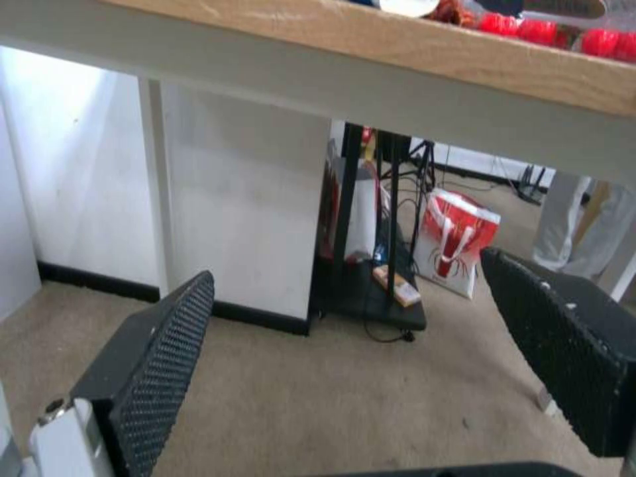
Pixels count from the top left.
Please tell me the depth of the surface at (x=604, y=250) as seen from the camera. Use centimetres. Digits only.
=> 136.7
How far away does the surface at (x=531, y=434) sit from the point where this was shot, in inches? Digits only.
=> 37.1
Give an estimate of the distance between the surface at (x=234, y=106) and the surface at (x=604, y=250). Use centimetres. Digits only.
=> 155.3
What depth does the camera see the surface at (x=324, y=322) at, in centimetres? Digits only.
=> 116.0
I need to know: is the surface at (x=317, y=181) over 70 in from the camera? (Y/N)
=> N
